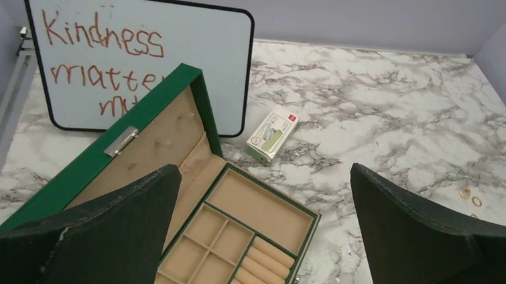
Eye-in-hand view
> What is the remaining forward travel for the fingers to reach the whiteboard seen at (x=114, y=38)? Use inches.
11.3 inches ahead.
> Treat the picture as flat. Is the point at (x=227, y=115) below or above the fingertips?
In the picture, the point at (x=227, y=115) is above the fingertips.
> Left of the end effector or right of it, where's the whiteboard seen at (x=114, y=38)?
Easy: left.
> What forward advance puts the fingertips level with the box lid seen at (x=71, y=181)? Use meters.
0.037 meters in the pointing direction.
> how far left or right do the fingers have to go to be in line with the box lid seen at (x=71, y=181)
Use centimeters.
Just about 15.6 centimeters left.
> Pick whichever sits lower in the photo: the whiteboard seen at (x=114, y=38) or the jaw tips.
In the photo, the jaw tips appear lower than the whiteboard seen at (x=114, y=38).
